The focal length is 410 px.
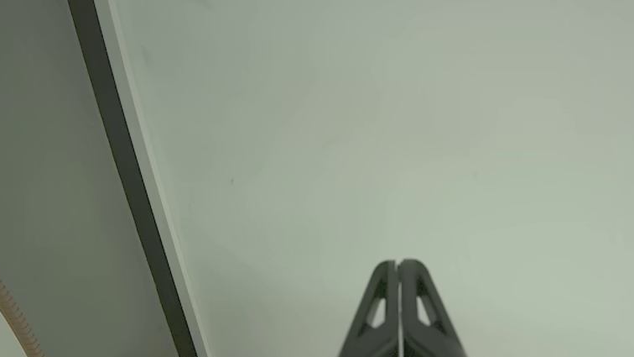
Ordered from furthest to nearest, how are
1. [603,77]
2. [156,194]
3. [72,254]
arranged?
[156,194], [72,254], [603,77]

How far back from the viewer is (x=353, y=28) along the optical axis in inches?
24.36

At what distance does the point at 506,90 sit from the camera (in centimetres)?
60.1

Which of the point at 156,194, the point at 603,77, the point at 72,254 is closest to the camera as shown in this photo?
the point at 603,77

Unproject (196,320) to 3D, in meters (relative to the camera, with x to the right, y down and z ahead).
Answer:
(-0.249, 0.295, 0.867)

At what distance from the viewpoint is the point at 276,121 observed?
0.69 metres

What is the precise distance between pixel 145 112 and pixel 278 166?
22.6 cm

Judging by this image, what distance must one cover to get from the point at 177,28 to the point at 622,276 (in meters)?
0.86

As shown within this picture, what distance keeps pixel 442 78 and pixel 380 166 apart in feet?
0.55

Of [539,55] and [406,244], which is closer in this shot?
[539,55]

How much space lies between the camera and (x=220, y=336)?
2.906ft

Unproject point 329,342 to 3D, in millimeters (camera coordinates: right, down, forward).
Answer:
(25, 345, 836)

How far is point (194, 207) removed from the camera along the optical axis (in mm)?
778

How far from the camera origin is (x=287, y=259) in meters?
0.78

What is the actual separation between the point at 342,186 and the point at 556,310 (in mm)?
483

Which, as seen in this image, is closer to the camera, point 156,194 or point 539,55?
point 539,55

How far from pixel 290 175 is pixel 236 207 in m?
0.12

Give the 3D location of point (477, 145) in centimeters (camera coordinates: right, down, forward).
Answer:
(25.7, -5.5, 63.7)

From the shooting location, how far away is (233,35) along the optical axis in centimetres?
65.7

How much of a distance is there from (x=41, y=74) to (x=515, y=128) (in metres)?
0.69

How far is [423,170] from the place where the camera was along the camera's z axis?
0.67 meters

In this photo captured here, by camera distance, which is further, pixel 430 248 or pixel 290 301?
pixel 290 301

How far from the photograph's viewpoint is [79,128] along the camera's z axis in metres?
0.70
